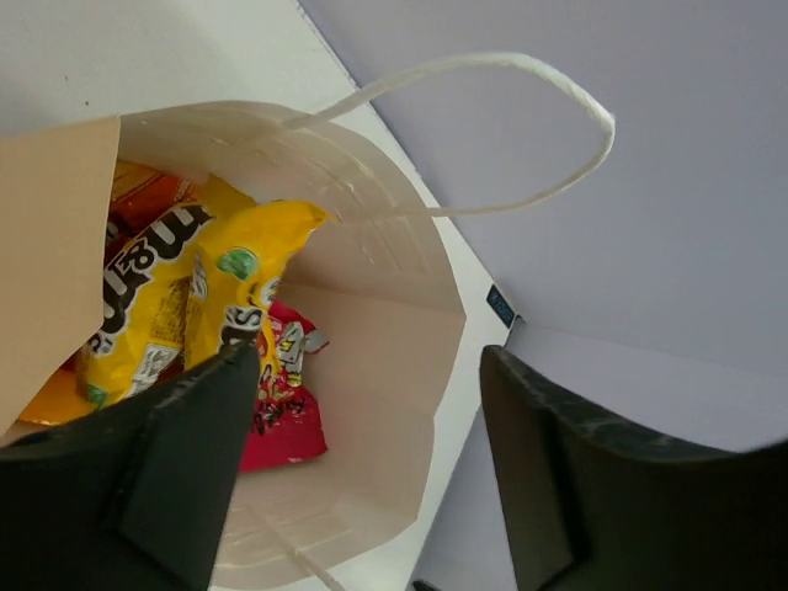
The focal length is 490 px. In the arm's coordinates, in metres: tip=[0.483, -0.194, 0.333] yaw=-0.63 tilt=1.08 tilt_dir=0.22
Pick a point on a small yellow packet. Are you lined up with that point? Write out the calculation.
Small yellow packet: pixel (244, 251)
Spot straight below the gripper: (224, 321)
Gap right in the picture ≈ 0.002 m
Gap up in the picture ≈ 0.029 m
Picture right, in the arm's axes = (cos(yaw), sin(yaw)) = (cos(-0.63), sin(-0.63)) = (0.808, -0.589)
Picture up, in the arm's axes = (-sin(yaw), cos(yaw)) = (0.589, 0.808)
Move = gap right * picture right + gap up * picture up = 0.002 * (0.808, -0.589) + 0.029 * (0.589, 0.808) = (0.019, 0.022) m
New position = tip + move = (0.483, -0.194) + (0.019, 0.022) = (0.502, -0.172) m
Length of the move = sqrt(0.019^2 + 0.022^2) = 0.029 m
Lined up (within 0.02 m)? 0.029 >= 0.02, so no
